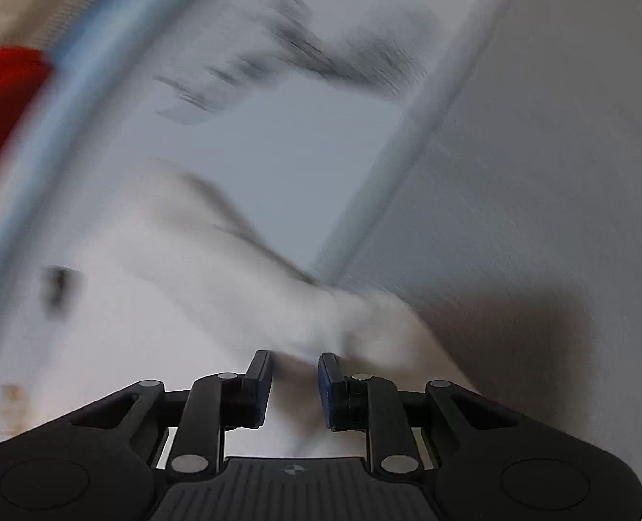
Input: Which one is more in the foreground, point (584, 311) or the garment seen at (132, 320)?
Output: It's point (584, 311).
Input: Which object, point (86, 223) or point (429, 145), has more distance to the camera?
Output: Point (86, 223) lies farther out.
Input: Please tell me the depth of point (481, 302) as seen from the camera.
Output: It's roughly 0.162 m from the lens.
Input: Need depth of point (299, 275) from the camera.
Output: Maybe 0.198 m.
Input: How distant is the garment seen at (132, 320) from point (299, 275)?
Output: About 0.133 m apart.
Input: Can you measure point (481, 302) to point (86, 223)?
Output: Best guess: 0.331 m.
Input: Do you think point (92, 419) or point (110, 243) is closer to the camera?
Output: Point (92, 419) is closer.
Input: dist point (110, 243) to point (92, 419)?
Output: It's about 0.240 m.
